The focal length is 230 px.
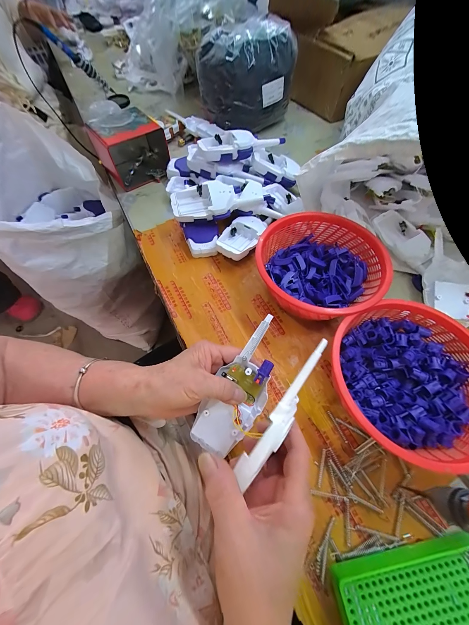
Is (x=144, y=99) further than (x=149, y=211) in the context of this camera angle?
Yes

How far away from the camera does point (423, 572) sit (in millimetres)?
229

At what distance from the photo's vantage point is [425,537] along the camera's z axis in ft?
0.81

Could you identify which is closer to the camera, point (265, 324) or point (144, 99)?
point (265, 324)

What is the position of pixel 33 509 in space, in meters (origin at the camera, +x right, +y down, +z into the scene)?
(-0.122, 0.119, 0.142)

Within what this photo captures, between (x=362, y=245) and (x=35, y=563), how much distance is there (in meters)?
0.46

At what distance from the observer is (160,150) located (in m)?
0.57

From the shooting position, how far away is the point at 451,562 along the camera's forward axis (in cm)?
23.2

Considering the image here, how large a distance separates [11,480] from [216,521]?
0.13 meters

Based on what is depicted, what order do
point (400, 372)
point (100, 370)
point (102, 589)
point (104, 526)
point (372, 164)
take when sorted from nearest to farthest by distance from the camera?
point (102, 589), point (104, 526), point (100, 370), point (400, 372), point (372, 164)

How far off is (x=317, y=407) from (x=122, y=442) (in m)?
0.23

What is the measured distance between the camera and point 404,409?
0.894 feet

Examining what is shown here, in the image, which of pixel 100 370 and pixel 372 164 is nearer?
pixel 100 370

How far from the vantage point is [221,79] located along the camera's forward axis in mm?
524

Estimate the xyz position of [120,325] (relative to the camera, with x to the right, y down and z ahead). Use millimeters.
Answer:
(-418, 46, 861)

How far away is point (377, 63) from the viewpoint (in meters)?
0.43

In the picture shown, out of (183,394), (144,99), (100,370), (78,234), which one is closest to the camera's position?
(183,394)

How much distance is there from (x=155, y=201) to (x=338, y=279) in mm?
399

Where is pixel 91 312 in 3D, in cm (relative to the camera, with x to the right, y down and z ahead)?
(-42.8, -0.1, 69.9)

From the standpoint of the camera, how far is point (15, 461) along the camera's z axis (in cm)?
15.2

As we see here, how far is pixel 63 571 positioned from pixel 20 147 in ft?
2.58

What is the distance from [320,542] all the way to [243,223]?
443mm

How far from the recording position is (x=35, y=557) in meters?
0.13
